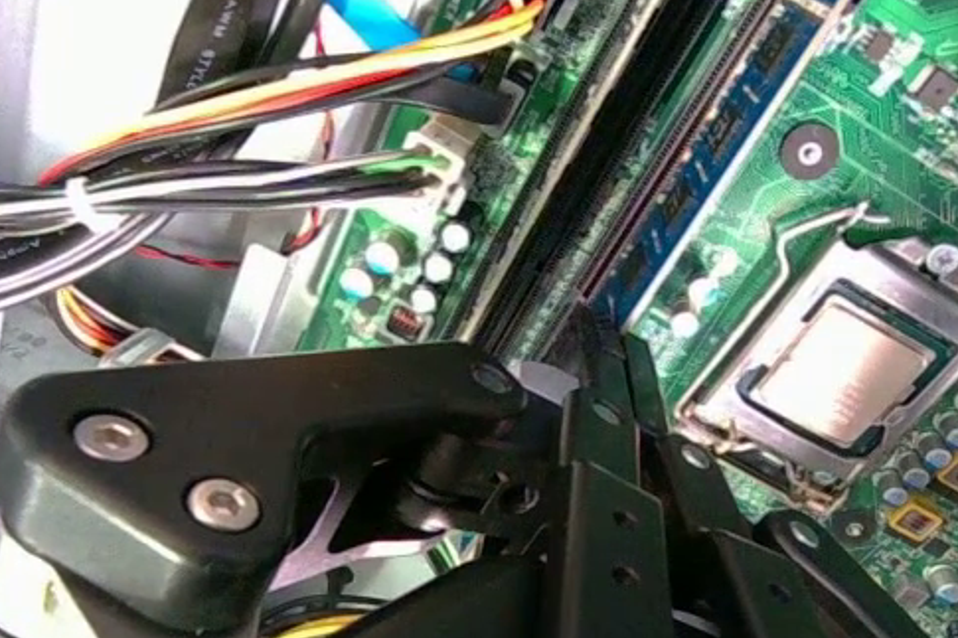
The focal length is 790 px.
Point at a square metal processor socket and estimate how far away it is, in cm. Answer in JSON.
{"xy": [848, 368], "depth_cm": 18.3}
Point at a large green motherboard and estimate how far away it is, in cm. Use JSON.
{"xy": [887, 155], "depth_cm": 16.2}
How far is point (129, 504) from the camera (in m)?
0.07
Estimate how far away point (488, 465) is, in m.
0.11
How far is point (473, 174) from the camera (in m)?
0.16
